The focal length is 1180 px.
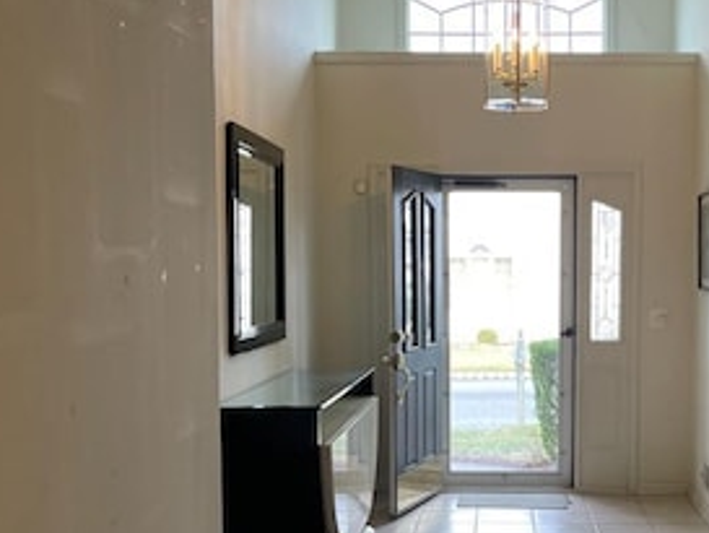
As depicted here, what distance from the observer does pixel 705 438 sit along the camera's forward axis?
642 centimetres

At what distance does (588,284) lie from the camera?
726 centimetres

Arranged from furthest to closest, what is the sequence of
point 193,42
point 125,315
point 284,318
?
point 284,318 → point 193,42 → point 125,315

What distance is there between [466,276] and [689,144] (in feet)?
5.40

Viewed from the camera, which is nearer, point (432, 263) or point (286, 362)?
point (286, 362)

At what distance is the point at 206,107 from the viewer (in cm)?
253

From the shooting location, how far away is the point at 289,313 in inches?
239

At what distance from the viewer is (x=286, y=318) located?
591 centimetres

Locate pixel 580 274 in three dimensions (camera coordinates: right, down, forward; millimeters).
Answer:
(1412, 46, 7286)

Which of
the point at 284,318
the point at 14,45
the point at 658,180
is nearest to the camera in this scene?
the point at 14,45

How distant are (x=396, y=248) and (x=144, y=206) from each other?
4507 mm

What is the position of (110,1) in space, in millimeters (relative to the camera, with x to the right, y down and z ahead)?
(-376, -410, 1972)

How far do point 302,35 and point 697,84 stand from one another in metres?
2.31

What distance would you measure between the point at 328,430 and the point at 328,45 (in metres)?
3.28

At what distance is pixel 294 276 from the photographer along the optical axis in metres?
6.25

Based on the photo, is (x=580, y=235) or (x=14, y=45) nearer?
(x=14, y=45)

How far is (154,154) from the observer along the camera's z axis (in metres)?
2.17

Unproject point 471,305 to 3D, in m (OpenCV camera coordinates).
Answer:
(0.76, 0.25, 7.64)

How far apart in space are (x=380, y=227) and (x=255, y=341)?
7.08 ft

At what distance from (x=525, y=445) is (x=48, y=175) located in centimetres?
651

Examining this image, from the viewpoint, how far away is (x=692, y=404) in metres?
6.88

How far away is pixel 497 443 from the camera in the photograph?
7.97 m

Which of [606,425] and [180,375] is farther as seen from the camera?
[606,425]
